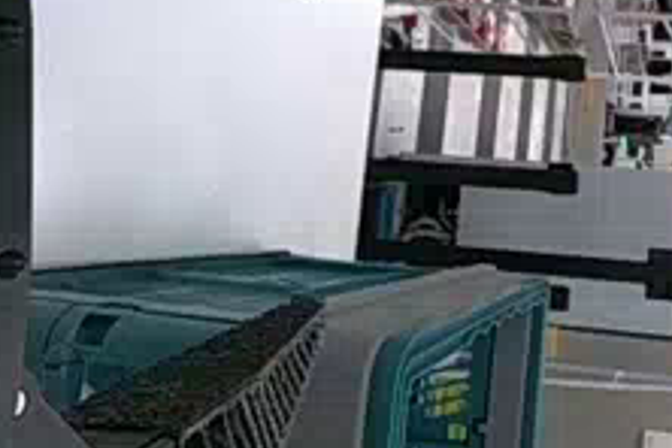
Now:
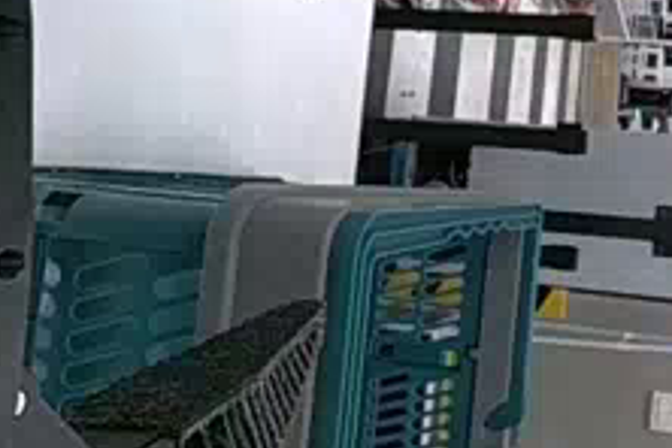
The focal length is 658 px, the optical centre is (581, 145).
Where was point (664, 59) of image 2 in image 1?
[649, 86]
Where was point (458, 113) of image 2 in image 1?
[446, 148]
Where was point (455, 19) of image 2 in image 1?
[445, 60]
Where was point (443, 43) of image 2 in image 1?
[432, 81]
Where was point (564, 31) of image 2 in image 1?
[555, 72]
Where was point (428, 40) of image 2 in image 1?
[416, 76]
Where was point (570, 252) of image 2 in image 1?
[562, 293]
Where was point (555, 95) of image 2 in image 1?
[542, 126]
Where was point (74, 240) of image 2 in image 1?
[108, 364]
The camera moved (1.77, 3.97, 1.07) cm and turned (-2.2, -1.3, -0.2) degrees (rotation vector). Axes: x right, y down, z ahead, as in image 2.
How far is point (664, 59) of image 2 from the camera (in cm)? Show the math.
Match in image 1: (649, 86)
Lens distortion: small
With the camera's turn undone = (649, 86) rotated by (2.2, 1.3, 0.2) degrees = (665, 61)
Parallax in y = 61 - 59 = 2 px, too small to triangulate
Depth ≈ 528.0 cm
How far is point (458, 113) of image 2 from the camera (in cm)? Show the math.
Match in image 1: (446, 148)
Lens distortion: small
With the camera's turn undone = (446, 148) rotated by (2.2, 1.3, 0.2) degrees = (461, 122)
Parallax in y = 122 - 113 = 9 px, too small to triangulate
Depth ≈ 308.2 cm
